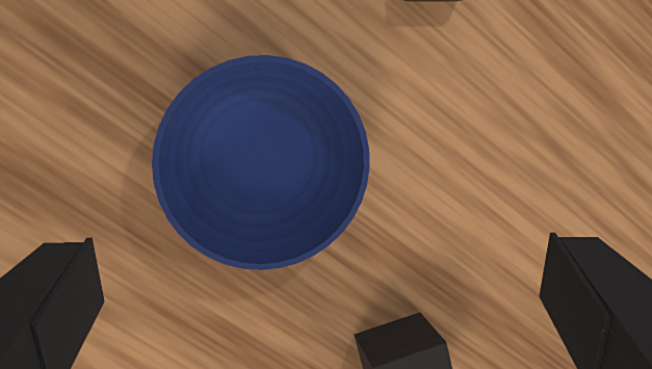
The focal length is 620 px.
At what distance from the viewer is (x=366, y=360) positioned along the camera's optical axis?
32.8cm

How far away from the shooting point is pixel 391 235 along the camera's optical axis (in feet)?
1.13

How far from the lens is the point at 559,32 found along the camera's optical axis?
1.119 ft

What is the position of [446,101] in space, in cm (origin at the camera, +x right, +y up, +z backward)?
(6.5, 4.5, -33.6)

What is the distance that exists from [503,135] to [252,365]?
0.19 m

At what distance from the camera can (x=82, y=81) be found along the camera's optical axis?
0.30 meters

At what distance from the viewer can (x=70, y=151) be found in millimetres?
303

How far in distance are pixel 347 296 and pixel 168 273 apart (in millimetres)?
98

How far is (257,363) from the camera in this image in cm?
34.3

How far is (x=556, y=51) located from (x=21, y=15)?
0.902 ft

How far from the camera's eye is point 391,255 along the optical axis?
34.7 centimetres

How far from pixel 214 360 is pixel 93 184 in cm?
11.4

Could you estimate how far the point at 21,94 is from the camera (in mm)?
294

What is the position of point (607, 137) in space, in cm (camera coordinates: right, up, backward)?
(16.3, 2.7, -35.9)
